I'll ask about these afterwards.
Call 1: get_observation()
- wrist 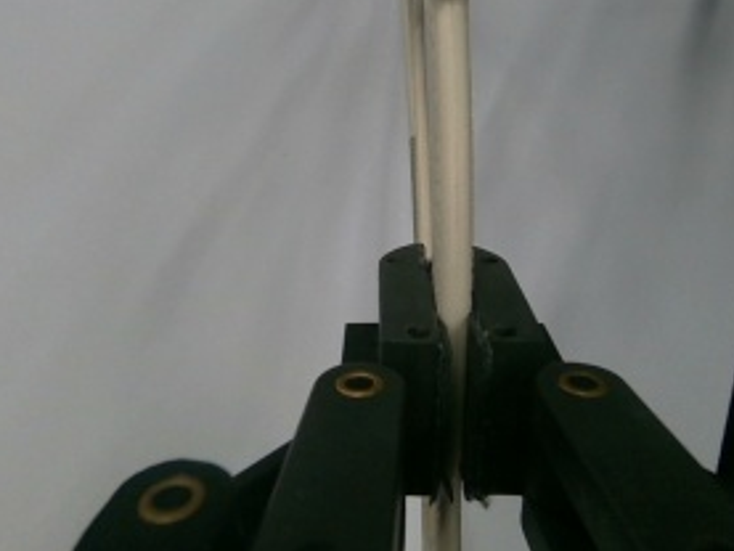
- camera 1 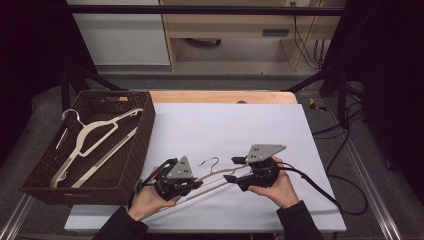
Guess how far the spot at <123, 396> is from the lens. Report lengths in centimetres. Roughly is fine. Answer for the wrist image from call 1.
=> 21
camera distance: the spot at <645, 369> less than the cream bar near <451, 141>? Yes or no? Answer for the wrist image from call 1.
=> no
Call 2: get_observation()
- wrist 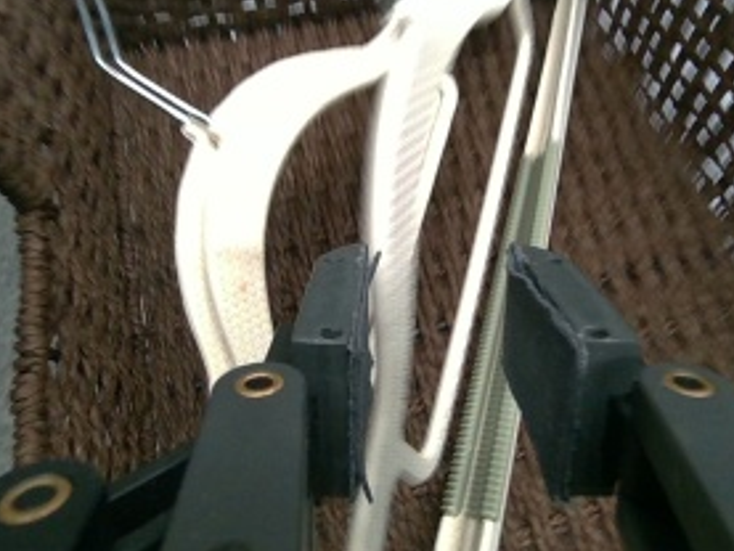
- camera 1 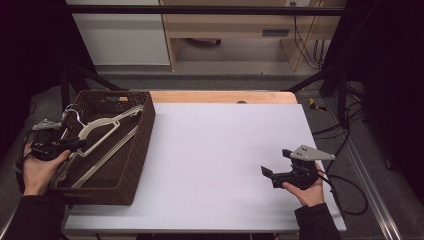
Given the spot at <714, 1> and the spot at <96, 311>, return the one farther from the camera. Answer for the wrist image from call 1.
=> spot at <714, 1>
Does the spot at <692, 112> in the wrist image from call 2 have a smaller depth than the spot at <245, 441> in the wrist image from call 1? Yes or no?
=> no
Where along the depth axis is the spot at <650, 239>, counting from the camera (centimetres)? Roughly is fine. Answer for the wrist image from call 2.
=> 24
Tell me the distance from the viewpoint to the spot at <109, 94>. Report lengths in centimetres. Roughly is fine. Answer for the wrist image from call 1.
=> 28
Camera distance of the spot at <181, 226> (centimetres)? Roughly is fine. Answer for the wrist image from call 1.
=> 24
